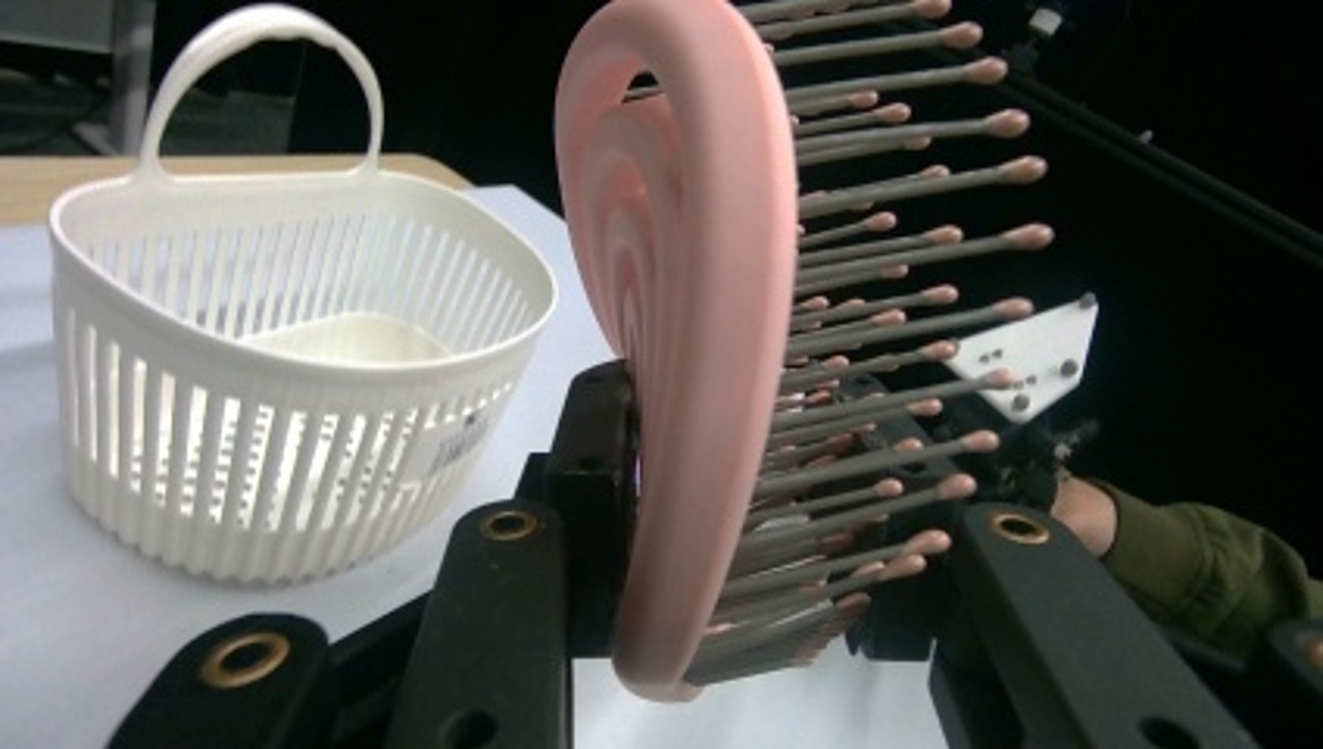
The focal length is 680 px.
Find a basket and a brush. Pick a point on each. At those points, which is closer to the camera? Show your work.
Basket: at (301, 313), depth ~ 29.2 cm
Brush: at (728, 257), depth ~ 5.3 cm
Comparison: 5.3 < 29.2
Closer: brush
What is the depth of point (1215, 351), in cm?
105.1
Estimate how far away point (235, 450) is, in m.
0.186
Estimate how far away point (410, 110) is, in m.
1.475
